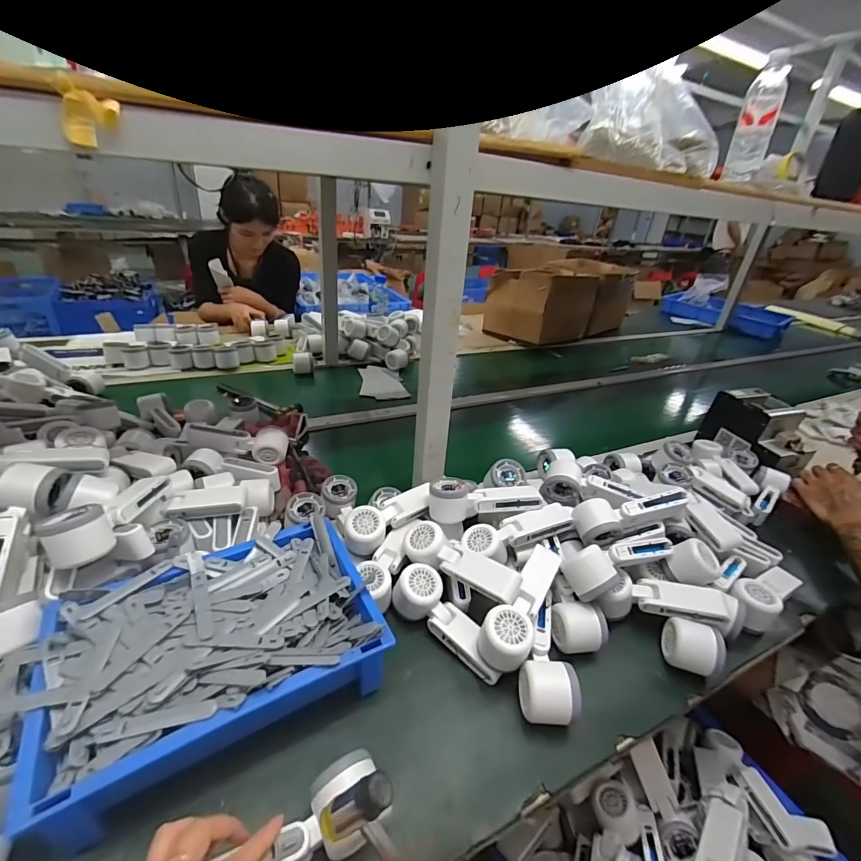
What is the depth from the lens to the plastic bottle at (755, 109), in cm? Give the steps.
Edges: (779, 52), (737, 182)
Real size parallel to the image plane ≈ 24.8 cm
Size in pixels = √((779 − 737)² + (182 − 52)²) = 137 px
Focal length ≈ 420 px
Depth = focal length × real size ÷ size in pixels = 420 × 24.8 ÷ 137 = 76.0 cm
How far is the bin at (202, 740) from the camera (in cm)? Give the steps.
Edges: (2, 830), (368, 594)
Real size parallel to the image plane ≈ 46.8 cm
Size in pixels = √((368 − 2)² + (830 − 594)²) = 435 px
Depth = focal length × real size ÷ size in pixels = 420 × 46.8 ÷ 435 = 45.2 cm
